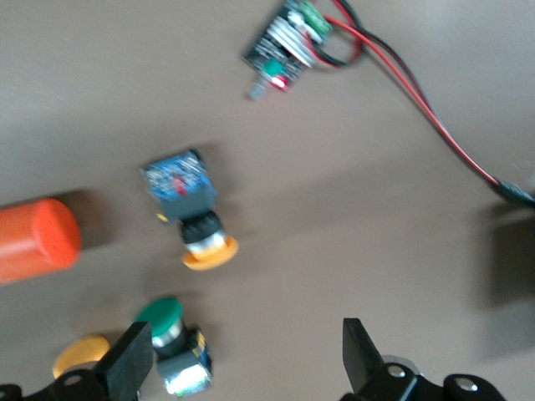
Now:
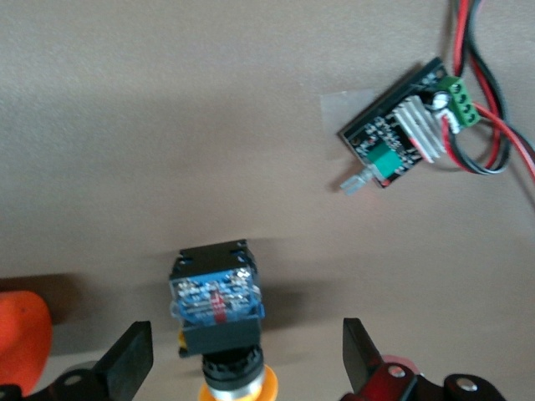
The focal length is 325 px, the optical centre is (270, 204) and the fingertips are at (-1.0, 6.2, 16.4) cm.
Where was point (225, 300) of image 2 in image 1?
[183, 180]
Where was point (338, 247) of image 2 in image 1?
[263, 142]
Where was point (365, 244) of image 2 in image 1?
[282, 137]
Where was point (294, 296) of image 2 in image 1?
[239, 182]
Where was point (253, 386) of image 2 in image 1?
[214, 239]
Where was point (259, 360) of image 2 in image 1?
[217, 223]
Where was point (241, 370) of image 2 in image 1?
[203, 228]
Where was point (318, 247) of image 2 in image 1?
[247, 144]
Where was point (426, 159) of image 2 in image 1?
[306, 65]
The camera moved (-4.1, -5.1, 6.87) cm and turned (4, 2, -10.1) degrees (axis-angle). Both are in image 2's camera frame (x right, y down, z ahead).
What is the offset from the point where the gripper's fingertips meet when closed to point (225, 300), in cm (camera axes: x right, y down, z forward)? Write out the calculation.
In image 1: (183, 180)
Lens distortion: small
With the camera's turn undone = (183, 180) rotated by (-4, -2, 10.1) degrees = (175, 187)
Parallax in y = 187 − 300 = -113 px
Pixels from centre = 187 − 204 = -17 px
Depth = (focal length × move down − pixels from centre × move ahead) ÷ parallax = (325 × (-5.1) − (-17) × 6.87) ÷ (-113) = (-1657.5 − (-116.79)) ÷ (-113) = -1540.71 ÷ (-113) = 13.6 cm
Right of the camera = (x − centre x) × depth ÷ focal length = (225 − 270) × 13.6 ÷ 325 = -1.9 cm
Down from the camera = (y − centre y) × depth ÷ focal length = (300 − 204) × 13.6 ÷ 325 = 4.0 cm
From the fingertips = (right, down, depth) − fingertips = (-1.9, 4.0, 13.6) − (-1.0, 6.2, 16.4) = (-0.9, -2.2, -2.8) cm
Is that point where the fingertips would close? no
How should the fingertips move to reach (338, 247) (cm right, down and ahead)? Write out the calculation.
In image 1: (263, 142)
Lens distortion: small
With the camera's turn undone = (263, 142) rotated by (-4, -2, 10.1) degrees = (261, 164)
Parallax in y = 164 − 247 = -83 px
Pixels from centre = 164 − 204 = -40 px
Depth = (focal length × move down − pixels from centre × move ahead) ÷ parallax = (325 × (-5.1) − (-40) × 6.87) ÷ (-83) = (-1657.5 − (-274.8)) ÷ (-83) = -1382.7 ÷ (-83) = 16.7 cm
Right of the camera = (x − centre x) × depth ÷ focal length = (338 − 270) × 16.7 ÷ 325 = 3.5 cm
Down from the camera = (y − centre y) × depth ÷ focal length = (247 − 204) × 16.7 ÷ 325 = 2.2 cm
From the fingertips = (right, down, depth) − fingertips = (3.5, 2.2, 16.7) − (-1.0, 6.2, 16.4) = (4.5, -4.0, 0.3) cm
Is that point where the fingertips would close? no
